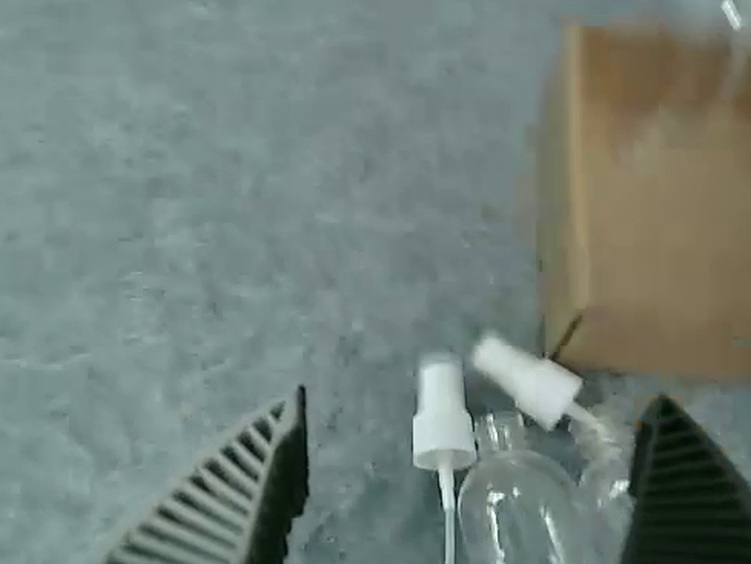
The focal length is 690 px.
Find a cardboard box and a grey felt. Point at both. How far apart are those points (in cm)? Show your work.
Cardboard box: at (681, 242), depth: about 31.5 cm
Grey felt: at (209, 182), depth: about 32.6 cm
Difference in the image plane: about 21.8 cm
Depth difference = 32.6 - 31.5 = 1.1 cm
Straight-line distance = sqrt(difference in the image plane^2 + depth difference^2) = sqrt(21.8^2 + 1.1^2) = 21.8 cm
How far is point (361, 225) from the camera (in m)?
0.32
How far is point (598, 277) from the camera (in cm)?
30.5
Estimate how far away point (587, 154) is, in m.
0.34
